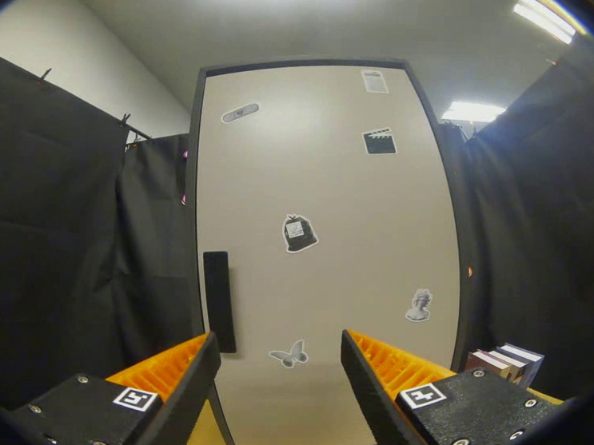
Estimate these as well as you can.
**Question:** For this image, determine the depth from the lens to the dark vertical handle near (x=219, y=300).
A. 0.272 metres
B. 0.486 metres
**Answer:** A. 0.272 metres

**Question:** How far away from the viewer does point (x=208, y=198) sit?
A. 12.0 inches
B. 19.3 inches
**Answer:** A. 12.0 inches

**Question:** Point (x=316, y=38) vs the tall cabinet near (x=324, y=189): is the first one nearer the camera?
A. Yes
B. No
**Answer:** B. No

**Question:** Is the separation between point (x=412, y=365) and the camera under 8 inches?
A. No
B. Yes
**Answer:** B. Yes

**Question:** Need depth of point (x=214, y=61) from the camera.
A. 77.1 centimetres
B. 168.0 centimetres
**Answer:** B. 168.0 centimetres

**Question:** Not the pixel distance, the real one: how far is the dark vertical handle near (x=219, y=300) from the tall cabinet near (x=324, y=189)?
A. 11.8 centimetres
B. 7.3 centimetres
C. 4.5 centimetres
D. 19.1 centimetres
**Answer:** D. 19.1 centimetres

